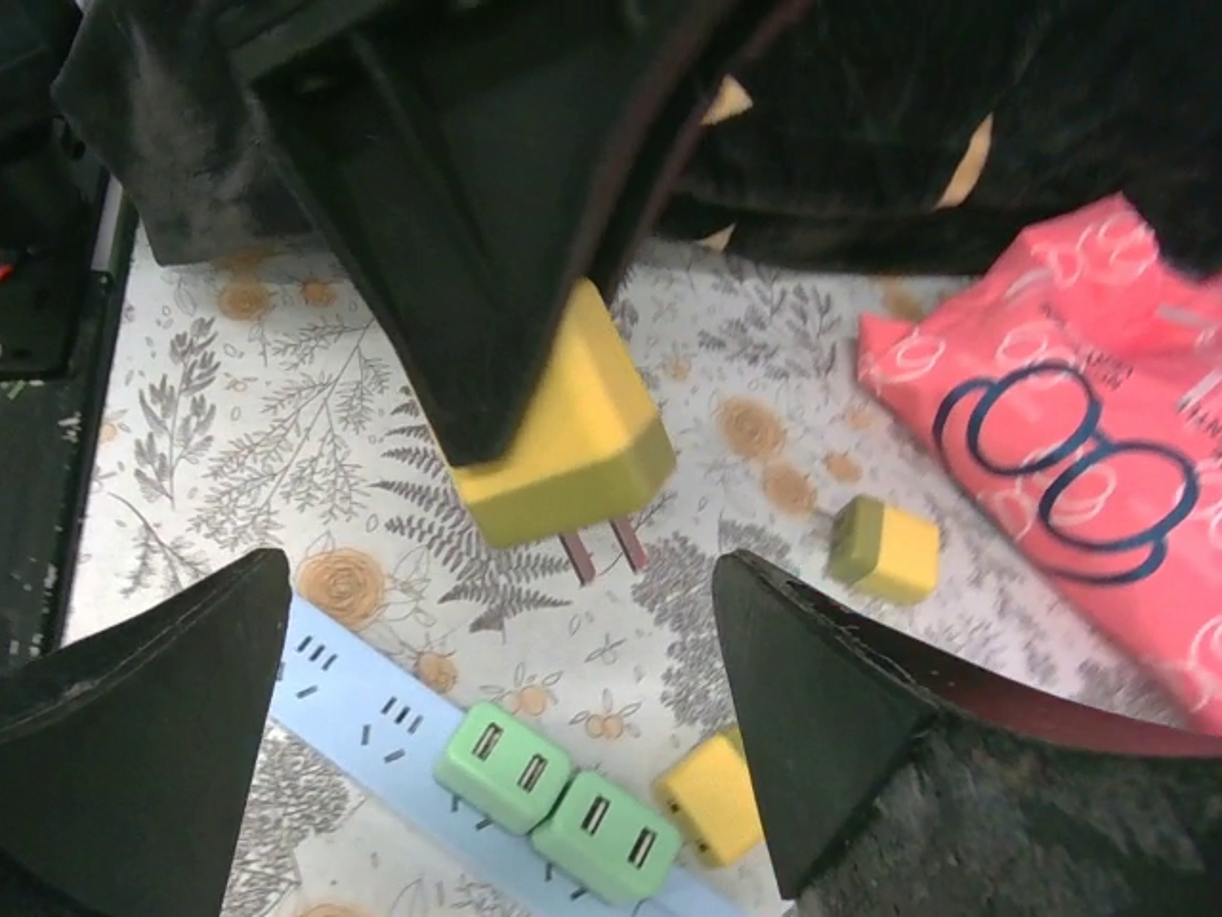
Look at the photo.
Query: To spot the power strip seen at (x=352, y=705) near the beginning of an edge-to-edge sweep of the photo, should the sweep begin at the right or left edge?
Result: left
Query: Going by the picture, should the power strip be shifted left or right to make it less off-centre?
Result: right
